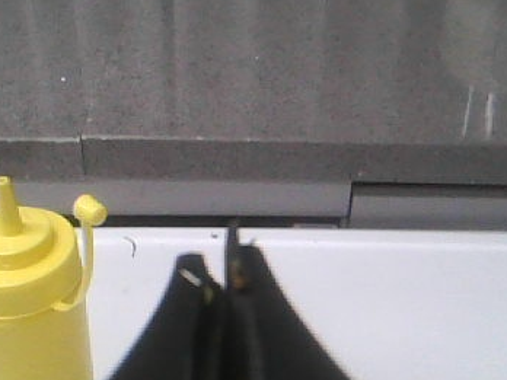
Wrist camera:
the bottle at (19, 272) lateral side relative to the gripper	left
forward distance from the jaw tips along the gripper's pointing direction to the bottle at (19, 272)	7.5 in
